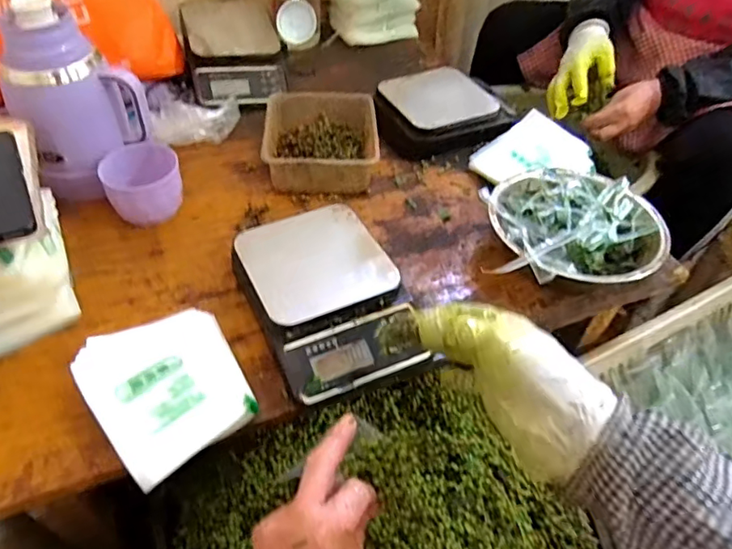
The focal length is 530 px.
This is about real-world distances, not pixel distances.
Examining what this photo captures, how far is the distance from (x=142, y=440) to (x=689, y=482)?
0.389 meters

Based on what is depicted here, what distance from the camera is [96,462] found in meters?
0.455

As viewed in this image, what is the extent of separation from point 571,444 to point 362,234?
0.336m

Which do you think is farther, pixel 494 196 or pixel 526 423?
pixel 494 196

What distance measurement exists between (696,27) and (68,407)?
43.90 inches

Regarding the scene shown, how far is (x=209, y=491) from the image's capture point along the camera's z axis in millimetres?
518

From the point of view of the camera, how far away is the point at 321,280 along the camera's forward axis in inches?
21.55

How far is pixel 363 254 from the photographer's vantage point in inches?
22.63

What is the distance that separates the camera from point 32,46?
1.914ft

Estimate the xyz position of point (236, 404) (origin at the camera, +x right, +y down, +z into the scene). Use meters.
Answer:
(-0.116, 0.116, 0.468)

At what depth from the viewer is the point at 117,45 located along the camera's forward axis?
77.1 cm

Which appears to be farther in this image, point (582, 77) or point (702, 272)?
point (702, 272)

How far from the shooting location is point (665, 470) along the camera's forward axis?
29.8 centimetres

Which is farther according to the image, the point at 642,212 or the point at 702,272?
the point at 702,272

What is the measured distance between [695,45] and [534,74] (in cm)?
26.6

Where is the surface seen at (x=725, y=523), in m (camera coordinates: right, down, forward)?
(0.182, 0.127, 0.284)

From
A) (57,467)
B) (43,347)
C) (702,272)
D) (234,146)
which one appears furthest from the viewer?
(702,272)

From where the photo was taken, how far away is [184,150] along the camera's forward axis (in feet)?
2.554

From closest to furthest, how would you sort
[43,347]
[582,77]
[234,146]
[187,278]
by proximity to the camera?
[43,347] → [187,278] → [234,146] → [582,77]

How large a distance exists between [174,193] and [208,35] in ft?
1.143

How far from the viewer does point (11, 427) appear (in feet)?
1.531

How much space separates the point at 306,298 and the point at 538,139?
0.465 meters

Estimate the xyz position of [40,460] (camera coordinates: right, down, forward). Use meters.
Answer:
(-0.286, 0.163, 0.448)
